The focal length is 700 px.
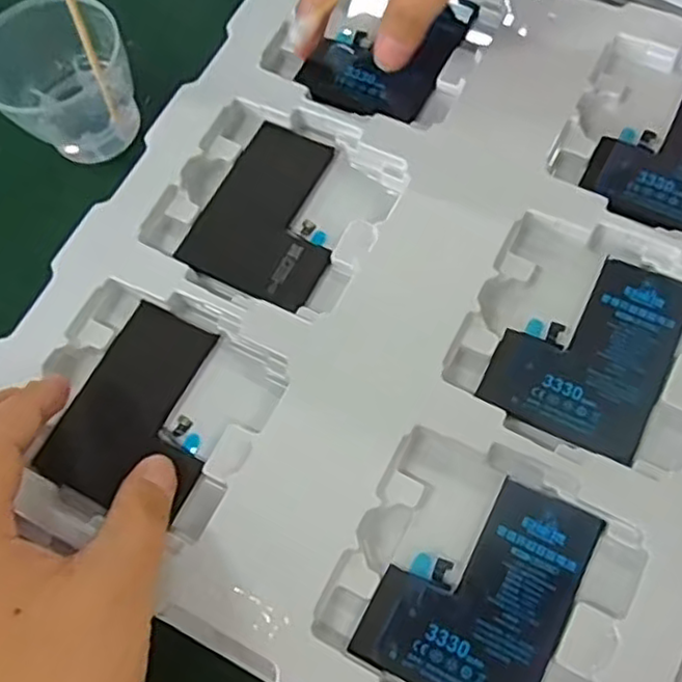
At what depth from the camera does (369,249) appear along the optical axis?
0.286 metres

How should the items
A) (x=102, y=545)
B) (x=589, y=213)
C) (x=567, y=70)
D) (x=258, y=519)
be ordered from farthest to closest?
1. (x=567, y=70)
2. (x=589, y=213)
3. (x=258, y=519)
4. (x=102, y=545)

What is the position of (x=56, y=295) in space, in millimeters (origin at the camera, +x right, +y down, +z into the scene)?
(-115, -18, 290)

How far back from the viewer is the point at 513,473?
0.250m

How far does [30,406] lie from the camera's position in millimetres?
239

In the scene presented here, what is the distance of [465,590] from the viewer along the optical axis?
0.769 feet

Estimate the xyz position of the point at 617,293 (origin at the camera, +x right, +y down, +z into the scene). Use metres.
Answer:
(0.108, -0.018, 0.268)

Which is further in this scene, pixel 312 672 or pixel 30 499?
pixel 30 499

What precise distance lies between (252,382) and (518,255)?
0.388 feet

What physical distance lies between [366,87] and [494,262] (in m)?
0.109

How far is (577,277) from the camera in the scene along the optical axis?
27.8 cm

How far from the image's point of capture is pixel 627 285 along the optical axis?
0.268 meters

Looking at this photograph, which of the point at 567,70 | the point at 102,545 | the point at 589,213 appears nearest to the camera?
the point at 102,545

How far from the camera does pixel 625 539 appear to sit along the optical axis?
23.2 cm

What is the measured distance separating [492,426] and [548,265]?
0.253 ft

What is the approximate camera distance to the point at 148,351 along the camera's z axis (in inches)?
11.28

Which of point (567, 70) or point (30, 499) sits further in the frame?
point (567, 70)

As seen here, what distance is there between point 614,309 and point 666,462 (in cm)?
6.1

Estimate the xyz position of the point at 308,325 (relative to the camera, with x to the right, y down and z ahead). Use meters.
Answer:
(-0.012, -0.006, 0.274)

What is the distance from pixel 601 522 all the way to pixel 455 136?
0.168 meters

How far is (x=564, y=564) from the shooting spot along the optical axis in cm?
23.2

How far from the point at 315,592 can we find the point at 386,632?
2.8cm

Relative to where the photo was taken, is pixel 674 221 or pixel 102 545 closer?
pixel 102 545
